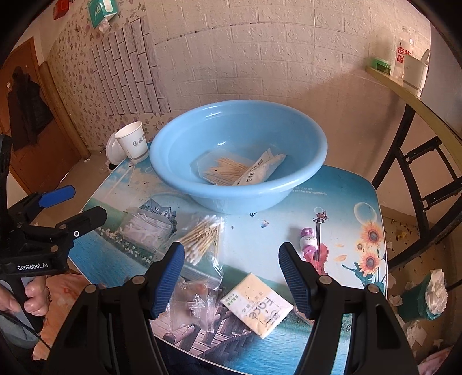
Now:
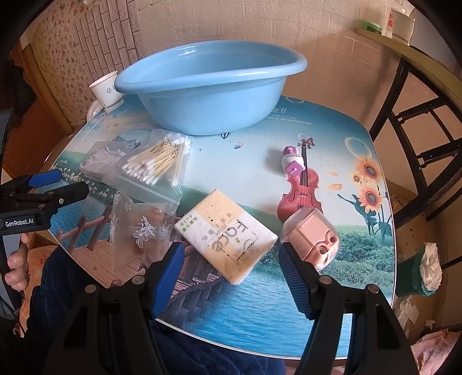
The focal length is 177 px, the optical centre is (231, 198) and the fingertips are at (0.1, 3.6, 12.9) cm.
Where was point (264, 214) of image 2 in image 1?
[283, 286]
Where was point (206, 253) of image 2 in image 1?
[245, 320]
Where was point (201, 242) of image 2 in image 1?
[241, 313]
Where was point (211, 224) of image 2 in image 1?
[248, 300]
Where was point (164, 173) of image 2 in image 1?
[205, 253]
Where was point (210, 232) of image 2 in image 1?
[248, 306]
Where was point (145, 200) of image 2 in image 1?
[194, 278]
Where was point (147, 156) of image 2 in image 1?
[192, 241]
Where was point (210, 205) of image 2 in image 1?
[247, 286]
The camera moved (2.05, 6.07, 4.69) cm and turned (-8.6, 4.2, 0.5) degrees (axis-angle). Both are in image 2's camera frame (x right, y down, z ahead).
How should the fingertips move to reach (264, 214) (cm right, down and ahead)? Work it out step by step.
Same point in image 1: (283, 286)
Lens distortion: too large to triangulate
Depth ≈ 15.5 cm
Right of the camera = (x − centre x) × depth ÷ focal length = (264 − 231) × 15.5 ÷ 177 = 2.9 cm
Down from the camera = (y − centre y) × depth ÷ focal length = (214 − 198) × 15.5 ÷ 177 = 1.4 cm
Offset = (right, down, depth) − fingertips = (2.9, 1.4, 15.5) − (0.1, 3.6, 12.9) = (2.8, -2.2, 2.6) cm
Would closing now pinch that exact spot? no
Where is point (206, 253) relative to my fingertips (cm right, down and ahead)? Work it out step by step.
Same point in image 1: (245, 320)
Lens distortion: too large to triangulate
Depth ≈ 11.6 cm
Right of the camera ≈ -1.7 cm
Down from the camera ≈ 3.8 cm
Offset = (right, down, depth) − fingertips = (-1.7, 3.8, 11.6) − (0.1, 3.6, 12.9) = (-1.8, 0.2, -1.3) cm
Would closing now pinch that exact spot? yes
